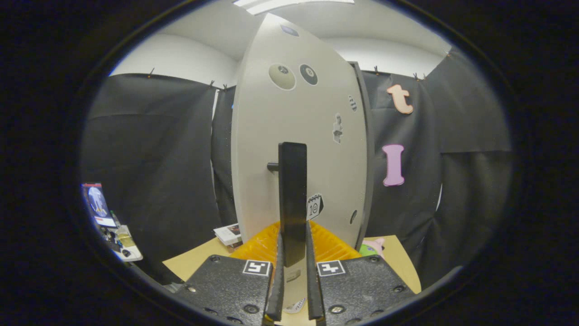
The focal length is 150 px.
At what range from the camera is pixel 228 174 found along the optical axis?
3.371 ft

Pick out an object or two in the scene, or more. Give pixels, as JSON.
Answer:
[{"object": "tan table", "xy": [194, 262]}, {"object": "orange tray", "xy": [328, 246]}, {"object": "shoe cabinet door", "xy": [272, 149]}]

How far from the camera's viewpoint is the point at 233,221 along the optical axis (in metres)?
1.054

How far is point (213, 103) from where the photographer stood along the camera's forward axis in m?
1.014
